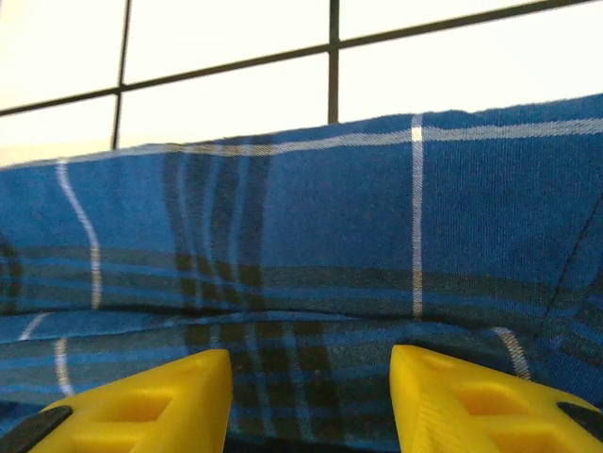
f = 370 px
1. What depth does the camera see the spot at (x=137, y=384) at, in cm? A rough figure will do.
~7 cm
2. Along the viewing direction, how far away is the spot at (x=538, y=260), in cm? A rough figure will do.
~8 cm
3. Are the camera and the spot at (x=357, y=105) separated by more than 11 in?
Nope
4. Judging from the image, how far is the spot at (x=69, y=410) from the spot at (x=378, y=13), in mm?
~141 mm
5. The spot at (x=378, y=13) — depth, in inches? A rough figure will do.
~5 in
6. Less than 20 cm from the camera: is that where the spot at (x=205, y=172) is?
Yep
